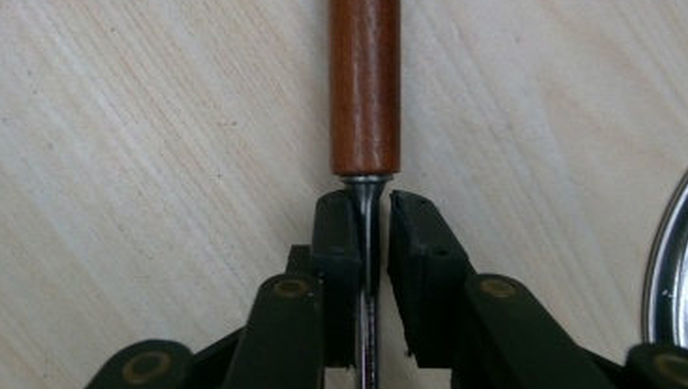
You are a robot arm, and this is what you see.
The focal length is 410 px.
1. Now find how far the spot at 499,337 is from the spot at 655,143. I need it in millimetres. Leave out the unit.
100
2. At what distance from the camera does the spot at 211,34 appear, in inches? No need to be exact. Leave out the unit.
4
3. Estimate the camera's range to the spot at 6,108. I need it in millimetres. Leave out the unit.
103
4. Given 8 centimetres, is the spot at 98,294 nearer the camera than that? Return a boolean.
False
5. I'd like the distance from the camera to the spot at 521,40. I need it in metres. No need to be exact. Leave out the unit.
0.12
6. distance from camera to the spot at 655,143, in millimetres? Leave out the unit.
121
